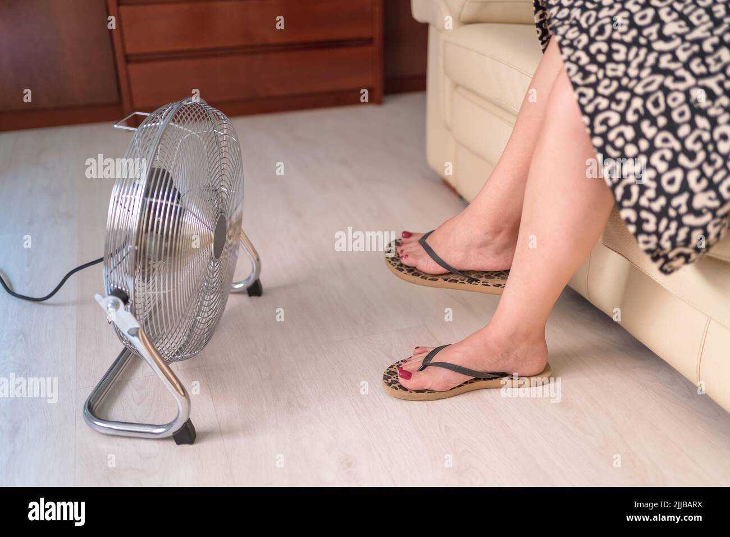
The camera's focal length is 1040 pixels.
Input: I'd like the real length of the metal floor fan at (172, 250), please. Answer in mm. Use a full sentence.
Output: The actual length of the metal floor fan at (172, 250) is close to 483 millimeters.
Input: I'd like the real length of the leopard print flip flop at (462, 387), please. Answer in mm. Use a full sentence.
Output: The actual length of the leopard print flip flop at (462, 387) is close to 261 millimeters.
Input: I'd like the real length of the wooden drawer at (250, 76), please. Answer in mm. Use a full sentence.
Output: The actual length of the wooden drawer at (250, 76) is close to 696 millimeters.
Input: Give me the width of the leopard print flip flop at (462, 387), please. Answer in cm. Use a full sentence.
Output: The width across the leopard print flip flop at (462, 387) works out to 8.0 centimeters.
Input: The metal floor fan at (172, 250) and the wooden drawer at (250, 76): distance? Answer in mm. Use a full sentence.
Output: The distance separating the metal floor fan at (172, 250) and the wooden drawer at (250, 76) is roughly 1625 millimeters.
